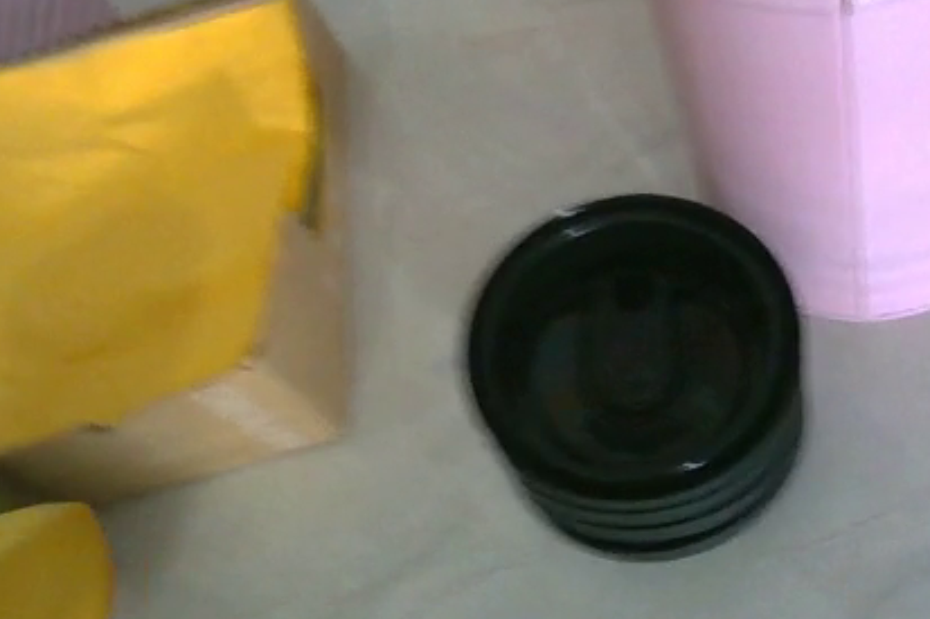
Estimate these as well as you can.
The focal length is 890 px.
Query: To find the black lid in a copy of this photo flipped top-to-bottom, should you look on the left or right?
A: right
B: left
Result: A
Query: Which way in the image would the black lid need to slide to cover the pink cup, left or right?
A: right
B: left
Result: A
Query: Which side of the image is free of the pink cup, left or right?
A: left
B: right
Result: A
